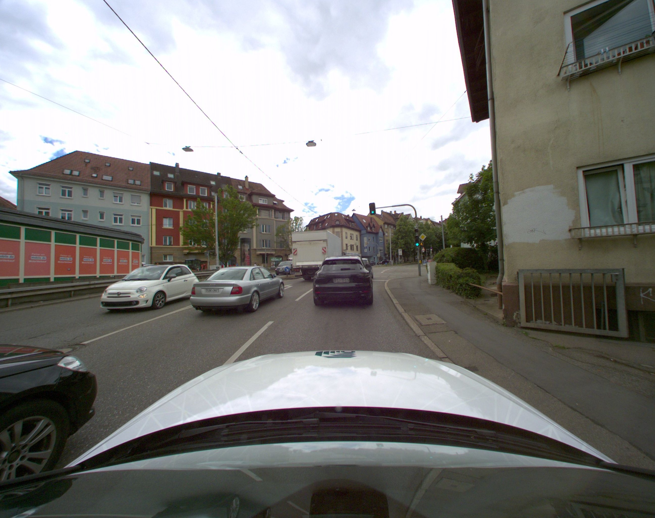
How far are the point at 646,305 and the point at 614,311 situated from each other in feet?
1.44

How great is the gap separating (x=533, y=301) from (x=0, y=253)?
717 inches

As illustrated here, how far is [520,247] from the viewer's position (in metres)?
4.98

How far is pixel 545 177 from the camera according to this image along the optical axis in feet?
15.7

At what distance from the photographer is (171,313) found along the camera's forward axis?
24.4 feet

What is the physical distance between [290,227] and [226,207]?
24593mm

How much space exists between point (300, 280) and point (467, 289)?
12839 mm

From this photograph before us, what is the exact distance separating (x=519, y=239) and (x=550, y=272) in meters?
0.80

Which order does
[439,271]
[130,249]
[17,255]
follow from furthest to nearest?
[130,249], [17,255], [439,271]

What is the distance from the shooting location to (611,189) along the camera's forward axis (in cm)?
442

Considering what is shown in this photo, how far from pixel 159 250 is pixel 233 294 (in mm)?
44563

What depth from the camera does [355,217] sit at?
79.0 m

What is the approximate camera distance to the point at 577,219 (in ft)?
14.9

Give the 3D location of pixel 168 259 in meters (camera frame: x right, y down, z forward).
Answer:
(-28.90, 0.40, 43.32)

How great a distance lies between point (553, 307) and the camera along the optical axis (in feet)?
15.0

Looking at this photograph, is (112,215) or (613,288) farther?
(112,215)

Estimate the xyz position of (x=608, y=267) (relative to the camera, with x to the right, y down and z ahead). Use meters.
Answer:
(4.85, 0.18, 4.29)

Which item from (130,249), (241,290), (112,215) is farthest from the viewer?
(112,215)

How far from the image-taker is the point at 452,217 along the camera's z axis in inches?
627

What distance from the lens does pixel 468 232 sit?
15.7 metres

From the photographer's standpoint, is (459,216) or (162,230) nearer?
(459,216)

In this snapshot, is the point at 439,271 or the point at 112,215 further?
the point at 112,215

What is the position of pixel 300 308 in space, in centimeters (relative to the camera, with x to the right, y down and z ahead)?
(-100, 159, 782)
